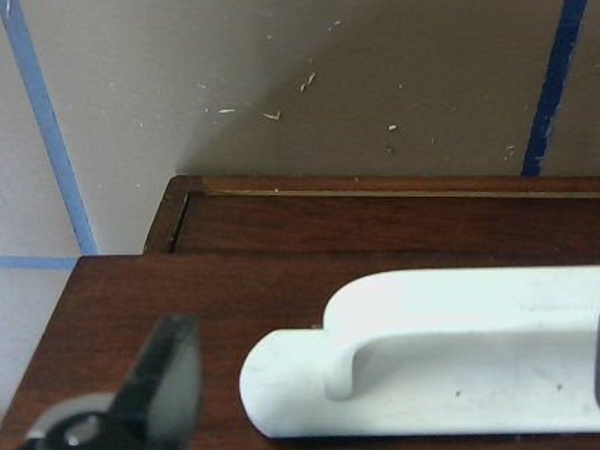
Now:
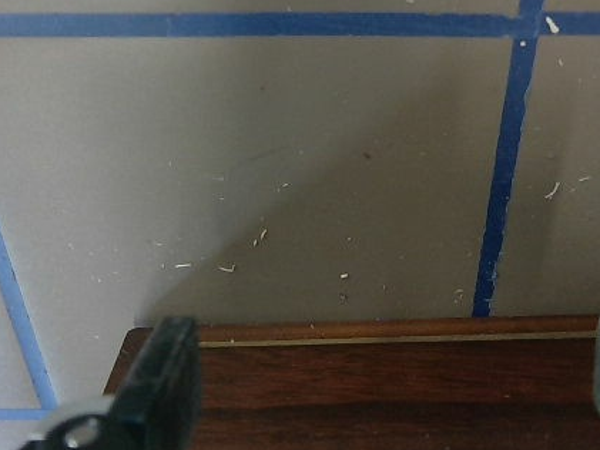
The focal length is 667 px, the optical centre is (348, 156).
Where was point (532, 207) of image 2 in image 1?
[598, 54]
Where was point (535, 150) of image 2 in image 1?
out of view
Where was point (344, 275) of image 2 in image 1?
[392, 127]
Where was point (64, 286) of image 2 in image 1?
[105, 130]
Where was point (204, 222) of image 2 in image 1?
[250, 63]
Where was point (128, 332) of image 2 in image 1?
[170, 180]
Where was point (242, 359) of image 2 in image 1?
[287, 207]
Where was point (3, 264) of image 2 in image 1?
[42, 103]
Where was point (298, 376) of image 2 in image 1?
[344, 224]
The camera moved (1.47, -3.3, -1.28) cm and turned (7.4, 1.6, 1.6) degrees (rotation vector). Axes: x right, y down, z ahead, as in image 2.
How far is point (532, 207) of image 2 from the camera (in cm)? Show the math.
Match in image 1: (598, 54)
Lens distortion: small
Corrected for the turn = (598, 54) rotated by (-7.4, -1.6, -1.6) degrees = (572, 135)
Shift in y = 135 − 207 = -72 px
Pixels from centre = 135 − 156 = -21 px
Depth = (focal length × move down − pixels from centre × move ahead) ÷ shift = (667 × (-3.3) − (-21) × (-1.28)) ÷ (-72) = (-2201.1 − 26.88) ÷ (-72) = -2227.98 ÷ (-72) = 30.9 cm
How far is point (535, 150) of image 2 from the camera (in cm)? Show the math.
Match in image 1: out of view, so can't triangulate
Depth ≈ 29.4 cm
